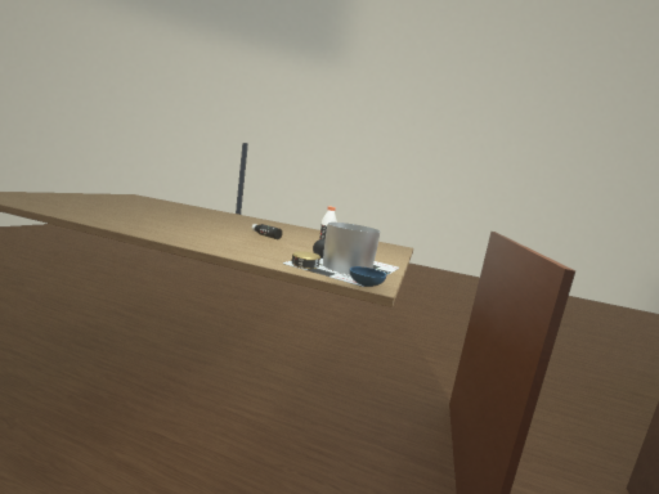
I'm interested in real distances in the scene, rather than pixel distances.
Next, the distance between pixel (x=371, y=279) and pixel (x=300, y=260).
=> roughly 22.5 cm
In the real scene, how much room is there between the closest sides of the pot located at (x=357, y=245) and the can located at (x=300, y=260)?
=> roughly 1.7 cm
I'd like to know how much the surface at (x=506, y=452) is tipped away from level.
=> roughly 89°
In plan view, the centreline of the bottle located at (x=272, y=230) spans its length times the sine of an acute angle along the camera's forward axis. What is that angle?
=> roughly 33°
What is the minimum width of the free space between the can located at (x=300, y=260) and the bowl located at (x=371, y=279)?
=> roughly 11.2 cm
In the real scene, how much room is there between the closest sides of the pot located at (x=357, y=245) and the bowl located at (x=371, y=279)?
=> roughly 2.9 cm
